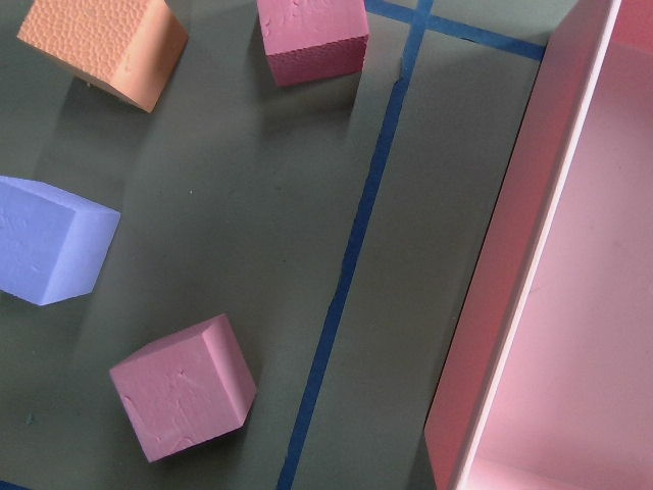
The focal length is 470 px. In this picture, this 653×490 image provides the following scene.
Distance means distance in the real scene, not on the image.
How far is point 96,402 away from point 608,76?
0.421m

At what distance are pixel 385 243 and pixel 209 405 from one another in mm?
153

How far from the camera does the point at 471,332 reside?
288 millimetres

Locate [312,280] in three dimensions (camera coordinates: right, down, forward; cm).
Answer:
(-1.1, 2.6, 32.8)

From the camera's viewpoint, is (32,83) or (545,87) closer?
(545,87)

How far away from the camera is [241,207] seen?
1.073 ft

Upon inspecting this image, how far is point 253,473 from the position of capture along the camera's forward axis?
1.090 feet

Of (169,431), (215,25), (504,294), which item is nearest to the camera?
(504,294)

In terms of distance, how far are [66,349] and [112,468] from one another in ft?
0.296

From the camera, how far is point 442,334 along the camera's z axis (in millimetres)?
328

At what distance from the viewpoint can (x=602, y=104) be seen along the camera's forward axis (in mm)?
321

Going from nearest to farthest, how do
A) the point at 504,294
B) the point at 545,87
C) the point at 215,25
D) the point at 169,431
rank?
1. the point at 504,294
2. the point at 169,431
3. the point at 545,87
4. the point at 215,25

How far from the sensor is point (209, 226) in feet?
1.075

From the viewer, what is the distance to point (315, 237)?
327 mm

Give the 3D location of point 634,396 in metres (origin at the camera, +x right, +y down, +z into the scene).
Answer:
(0.212, 0.106, 0.325)

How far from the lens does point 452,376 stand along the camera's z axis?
0.299 metres

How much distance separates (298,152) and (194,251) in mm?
100

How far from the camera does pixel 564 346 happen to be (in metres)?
0.325

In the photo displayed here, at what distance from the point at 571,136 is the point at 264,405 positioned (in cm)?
25.3

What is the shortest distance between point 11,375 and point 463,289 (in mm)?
324

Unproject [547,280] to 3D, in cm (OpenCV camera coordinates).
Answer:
(15.1, 2.5, 32.4)

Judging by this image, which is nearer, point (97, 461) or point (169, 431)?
point (169, 431)

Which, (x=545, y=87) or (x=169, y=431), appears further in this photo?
(x=545, y=87)
